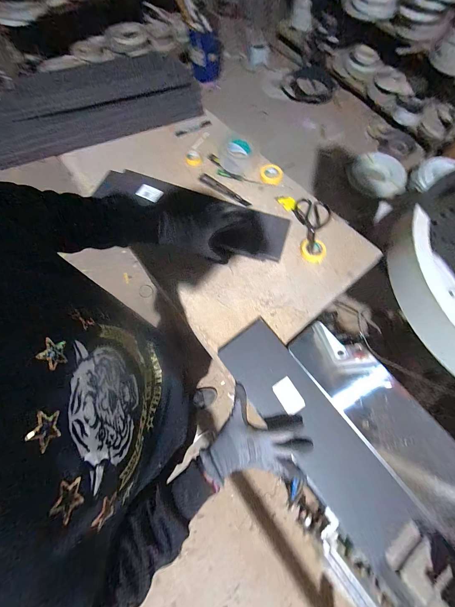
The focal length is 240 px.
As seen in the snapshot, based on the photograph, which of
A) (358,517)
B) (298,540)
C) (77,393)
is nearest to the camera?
(77,393)

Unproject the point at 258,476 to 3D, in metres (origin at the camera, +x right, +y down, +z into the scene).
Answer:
(0.161, 0.877, 1.299)

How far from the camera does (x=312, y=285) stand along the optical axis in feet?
1.94

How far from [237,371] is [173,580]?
1.39 meters

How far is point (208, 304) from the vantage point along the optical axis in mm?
595

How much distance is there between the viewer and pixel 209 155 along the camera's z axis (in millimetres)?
741

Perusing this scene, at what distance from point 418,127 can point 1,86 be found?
251.0cm

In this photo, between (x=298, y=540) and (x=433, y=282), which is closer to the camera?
(x=433, y=282)

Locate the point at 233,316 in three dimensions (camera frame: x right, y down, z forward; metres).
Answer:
(0.017, 0.027, 0.582)

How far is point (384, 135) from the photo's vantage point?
6.195 feet

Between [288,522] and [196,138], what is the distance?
1732 mm

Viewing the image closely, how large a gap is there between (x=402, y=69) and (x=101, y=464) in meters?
2.74

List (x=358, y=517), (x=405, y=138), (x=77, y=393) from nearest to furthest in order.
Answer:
(x=77, y=393) < (x=358, y=517) < (x=405, y=138)

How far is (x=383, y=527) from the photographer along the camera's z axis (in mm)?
443

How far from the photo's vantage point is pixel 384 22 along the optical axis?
4.941 feet

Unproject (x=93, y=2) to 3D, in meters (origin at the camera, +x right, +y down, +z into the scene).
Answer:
(-0.985, -2.219, 1.630)

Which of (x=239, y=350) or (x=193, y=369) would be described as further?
(x=193, y=369)

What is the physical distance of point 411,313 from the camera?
68.8cm

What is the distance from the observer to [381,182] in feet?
5.41

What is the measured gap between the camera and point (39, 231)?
1.294 feet

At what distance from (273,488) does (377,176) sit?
6.831 feet

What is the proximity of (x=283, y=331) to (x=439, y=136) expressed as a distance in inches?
87.63

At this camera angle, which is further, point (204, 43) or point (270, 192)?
point (204, 43)
